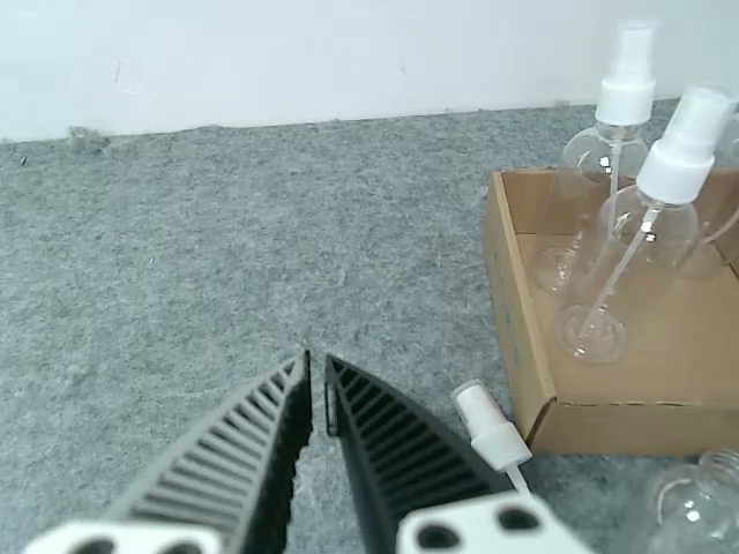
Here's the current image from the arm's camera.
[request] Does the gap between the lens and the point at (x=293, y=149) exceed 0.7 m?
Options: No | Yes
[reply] No
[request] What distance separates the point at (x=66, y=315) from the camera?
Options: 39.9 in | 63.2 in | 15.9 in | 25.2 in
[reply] 15.9 in
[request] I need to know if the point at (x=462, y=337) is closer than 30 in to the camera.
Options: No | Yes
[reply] Yes
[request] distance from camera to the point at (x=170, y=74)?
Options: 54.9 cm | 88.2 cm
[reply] 54.9 cm
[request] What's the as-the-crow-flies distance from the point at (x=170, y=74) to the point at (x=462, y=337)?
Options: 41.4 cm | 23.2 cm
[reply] 41.4 cm
